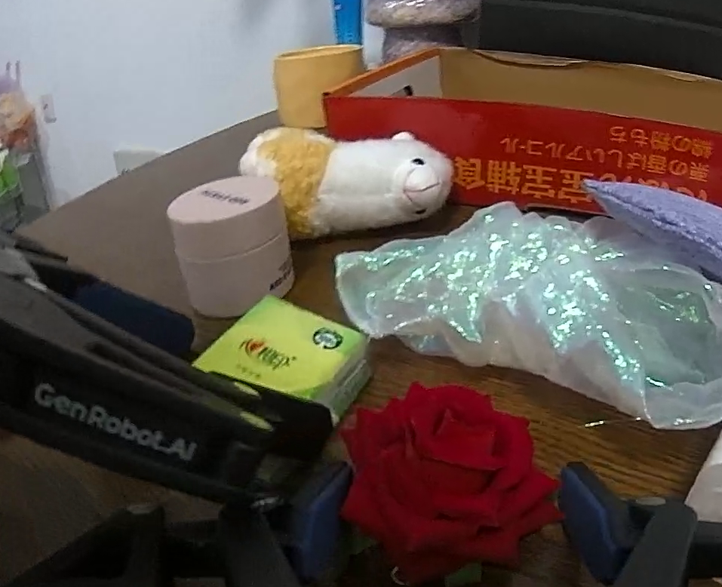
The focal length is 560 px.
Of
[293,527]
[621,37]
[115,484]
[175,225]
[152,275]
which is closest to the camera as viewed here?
[293,527]

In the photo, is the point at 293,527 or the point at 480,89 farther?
the point at 480,89

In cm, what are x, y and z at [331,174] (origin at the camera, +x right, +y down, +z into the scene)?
(-1.7, -6.3, 29.6)

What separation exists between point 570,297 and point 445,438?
0.212 ft

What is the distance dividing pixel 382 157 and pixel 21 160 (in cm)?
169.5

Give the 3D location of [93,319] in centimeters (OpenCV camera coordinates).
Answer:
(-6.5, 0.5, 12.5)

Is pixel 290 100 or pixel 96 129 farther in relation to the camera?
pixel 96 129

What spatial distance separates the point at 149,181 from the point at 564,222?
38.4cm

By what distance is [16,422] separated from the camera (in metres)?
0.083

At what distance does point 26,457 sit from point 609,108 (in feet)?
1.710

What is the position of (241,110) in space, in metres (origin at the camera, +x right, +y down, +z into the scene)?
(-0.223, -0.329, 0.965)

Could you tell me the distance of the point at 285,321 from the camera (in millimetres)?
215

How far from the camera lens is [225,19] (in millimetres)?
888

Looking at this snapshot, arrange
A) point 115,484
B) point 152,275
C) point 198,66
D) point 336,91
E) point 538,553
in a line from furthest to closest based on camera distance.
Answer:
1. point 198,66
2. point 336,91
3. point 152,275
4. point 115,484
5. point 538,553

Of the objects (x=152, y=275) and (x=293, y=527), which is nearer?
(x=293, y=527)

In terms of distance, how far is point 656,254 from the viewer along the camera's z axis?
159 mm

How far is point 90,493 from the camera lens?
0.582 feet

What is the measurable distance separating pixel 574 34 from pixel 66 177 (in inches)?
59.69

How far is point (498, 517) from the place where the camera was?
0.373ft

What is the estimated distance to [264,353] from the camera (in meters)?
0.200

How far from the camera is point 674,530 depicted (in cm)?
7.3

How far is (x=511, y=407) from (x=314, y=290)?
121 millimetres

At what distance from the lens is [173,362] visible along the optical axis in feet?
0.399
